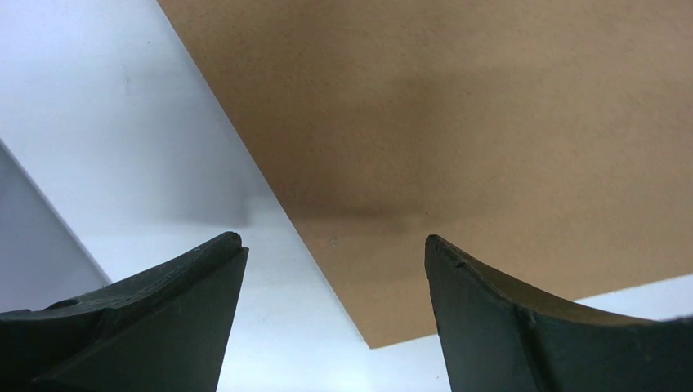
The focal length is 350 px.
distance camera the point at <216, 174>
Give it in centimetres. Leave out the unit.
13.8
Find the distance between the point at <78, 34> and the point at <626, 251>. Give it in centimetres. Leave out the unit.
25.1
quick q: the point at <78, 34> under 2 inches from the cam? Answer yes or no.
No.
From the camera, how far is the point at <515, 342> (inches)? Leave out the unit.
2.7
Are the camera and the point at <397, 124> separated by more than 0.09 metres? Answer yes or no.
Yes.
